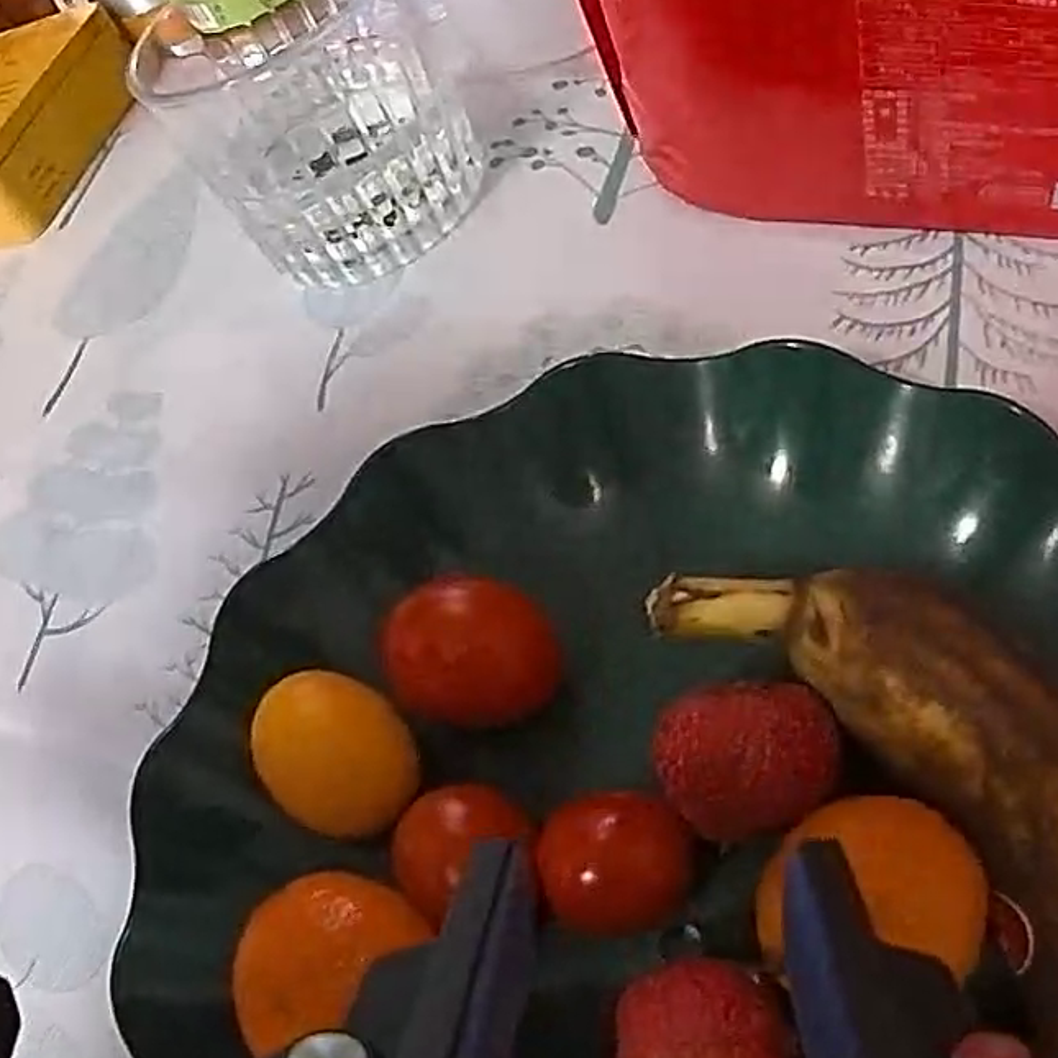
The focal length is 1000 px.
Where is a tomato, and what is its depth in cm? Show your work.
Position in the image: (471, 652)
Opposite edges: (381, 652), (560, 652)
Size in the image = 560 - 381 = 179 px
Real size ~ 3.6 cm
Depth = focal length * real size / size in the image = 1000 * 3.6 / 179 = 20.1 cm
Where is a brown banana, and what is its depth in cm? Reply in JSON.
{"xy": [999, 748], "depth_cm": 16.2}
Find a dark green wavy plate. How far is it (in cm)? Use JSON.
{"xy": [773, 460], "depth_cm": 21.2}
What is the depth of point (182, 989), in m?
0.19
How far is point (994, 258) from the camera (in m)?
0.24
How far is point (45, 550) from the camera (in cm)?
26.7
